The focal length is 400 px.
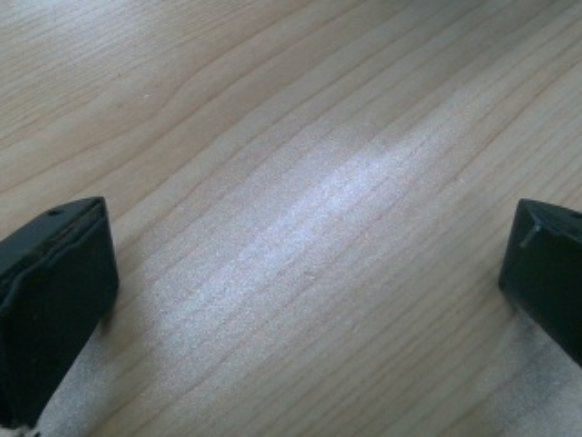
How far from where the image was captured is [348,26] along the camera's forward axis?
0.132m

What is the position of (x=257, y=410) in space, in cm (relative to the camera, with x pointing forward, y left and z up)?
(8.6, 0.7, -4.2)

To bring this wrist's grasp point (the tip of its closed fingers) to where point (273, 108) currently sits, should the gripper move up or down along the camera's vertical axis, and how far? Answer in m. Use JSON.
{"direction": "up", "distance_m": 0.039}

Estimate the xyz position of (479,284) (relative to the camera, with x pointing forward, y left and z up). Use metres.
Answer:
(0.099, -0.047, -0.017)

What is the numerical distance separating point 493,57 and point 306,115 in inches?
2.62

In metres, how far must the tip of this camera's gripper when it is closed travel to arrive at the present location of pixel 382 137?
0.035

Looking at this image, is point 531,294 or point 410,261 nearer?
point 531,294

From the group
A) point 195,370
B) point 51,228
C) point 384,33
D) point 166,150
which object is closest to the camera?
point 51,228

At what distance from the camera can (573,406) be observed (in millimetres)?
89

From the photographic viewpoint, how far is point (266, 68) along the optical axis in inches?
4.85

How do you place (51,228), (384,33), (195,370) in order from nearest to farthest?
(51,228)
(195,370)
(384,33)

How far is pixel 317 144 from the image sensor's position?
0.371ft

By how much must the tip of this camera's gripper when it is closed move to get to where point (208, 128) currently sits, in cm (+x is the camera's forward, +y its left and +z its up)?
(0.1, 3.2, 3.3)

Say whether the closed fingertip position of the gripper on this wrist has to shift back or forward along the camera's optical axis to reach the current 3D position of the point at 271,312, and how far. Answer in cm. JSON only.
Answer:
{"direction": "back", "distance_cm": 1.9}

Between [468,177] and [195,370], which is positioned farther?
[468,177]

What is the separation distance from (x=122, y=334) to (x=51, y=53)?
9.2 cm

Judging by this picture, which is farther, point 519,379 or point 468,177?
point 468,177

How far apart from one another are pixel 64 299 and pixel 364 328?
64 millimetres

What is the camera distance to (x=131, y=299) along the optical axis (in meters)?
0.094

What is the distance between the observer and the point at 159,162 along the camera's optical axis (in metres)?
0.108

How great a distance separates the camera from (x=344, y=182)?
0.109m

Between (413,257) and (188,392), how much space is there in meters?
0.063

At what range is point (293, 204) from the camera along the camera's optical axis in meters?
0.105

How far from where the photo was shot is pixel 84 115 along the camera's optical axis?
0.113 m

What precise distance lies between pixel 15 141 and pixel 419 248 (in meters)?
0.115

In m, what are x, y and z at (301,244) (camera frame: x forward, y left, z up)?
(0.101, -0.003, -0.007)

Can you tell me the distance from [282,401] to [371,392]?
0.066 ft
